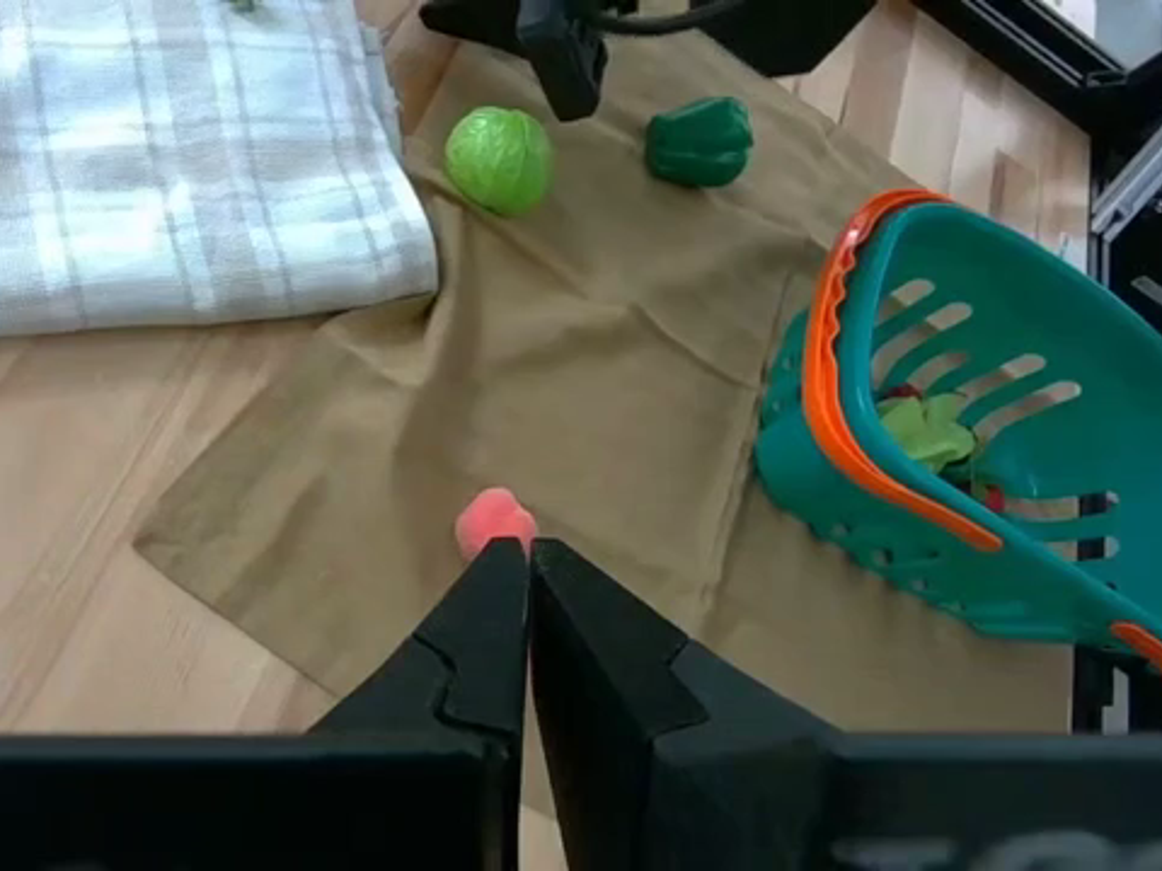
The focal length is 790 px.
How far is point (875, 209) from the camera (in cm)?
36.0
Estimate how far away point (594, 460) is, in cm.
36.5
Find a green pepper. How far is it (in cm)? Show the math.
Location: (695, 134)
Edge pixels: (647, 141), (751, 141)
Size in pixels = 751 - 647 = 104 px
Physical size ≈ 5.4 cm
Distance = focal length * physical size / size in pixels = 790 * 5.4 / 104 = 41.0 cm
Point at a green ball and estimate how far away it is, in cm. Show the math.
Location: (497, 143)
Edge pixels: (446, 160), (550, 160)
Size in pixels = 550 - 446 = 104 px
Physical size ≈ 4.9 cm
Distance = focal length * physical size / size in pixels = 790 * 4.9 / 104 = 37.2 cm
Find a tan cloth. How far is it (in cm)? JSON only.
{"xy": [562, 385], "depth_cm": 37.2}
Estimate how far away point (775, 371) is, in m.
0.416
